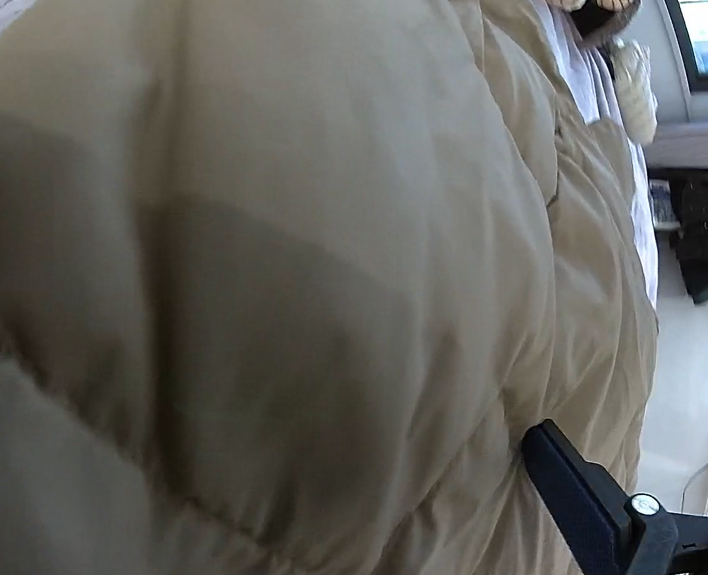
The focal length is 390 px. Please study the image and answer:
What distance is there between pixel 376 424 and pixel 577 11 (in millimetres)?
704

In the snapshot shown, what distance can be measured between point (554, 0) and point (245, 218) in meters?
0.514

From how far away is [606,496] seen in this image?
66mm

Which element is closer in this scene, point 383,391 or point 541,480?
point 383,391

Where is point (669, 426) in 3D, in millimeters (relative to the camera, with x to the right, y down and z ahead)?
(1280, 546, 1124)

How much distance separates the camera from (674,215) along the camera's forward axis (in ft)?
4.005

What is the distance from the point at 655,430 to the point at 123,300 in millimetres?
1770

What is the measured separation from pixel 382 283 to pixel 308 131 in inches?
1.03

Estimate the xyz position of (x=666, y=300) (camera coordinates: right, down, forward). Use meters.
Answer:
(1.467, 0.039, 1.404)

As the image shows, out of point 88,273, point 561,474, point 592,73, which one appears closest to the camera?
point 88,273

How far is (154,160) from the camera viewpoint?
0.157 ft

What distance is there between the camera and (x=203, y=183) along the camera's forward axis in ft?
0.162

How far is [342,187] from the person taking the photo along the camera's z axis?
58mm

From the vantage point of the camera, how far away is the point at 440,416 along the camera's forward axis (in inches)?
2.83

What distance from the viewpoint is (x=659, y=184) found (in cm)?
125.3

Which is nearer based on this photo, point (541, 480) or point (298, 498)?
point (298, 498)

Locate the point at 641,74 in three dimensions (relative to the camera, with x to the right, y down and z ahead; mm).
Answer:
(634, -487, 595)

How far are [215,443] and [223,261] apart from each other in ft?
0.084

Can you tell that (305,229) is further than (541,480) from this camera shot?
No

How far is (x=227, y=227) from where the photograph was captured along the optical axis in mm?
51

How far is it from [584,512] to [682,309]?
192.6 cm

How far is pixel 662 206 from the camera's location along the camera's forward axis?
1258 mm

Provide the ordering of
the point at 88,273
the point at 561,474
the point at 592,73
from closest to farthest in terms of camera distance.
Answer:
the point at 88,273
the point at 561,474
the point at 592,73
